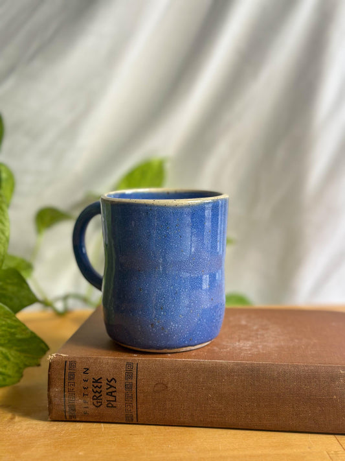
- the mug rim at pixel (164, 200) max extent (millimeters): 76
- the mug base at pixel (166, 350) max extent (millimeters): 61
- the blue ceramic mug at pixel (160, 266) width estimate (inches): 3.4
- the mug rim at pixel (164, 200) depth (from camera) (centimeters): 43.5
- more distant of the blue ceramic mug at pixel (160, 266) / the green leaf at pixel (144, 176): green leaf
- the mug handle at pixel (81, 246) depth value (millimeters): 491
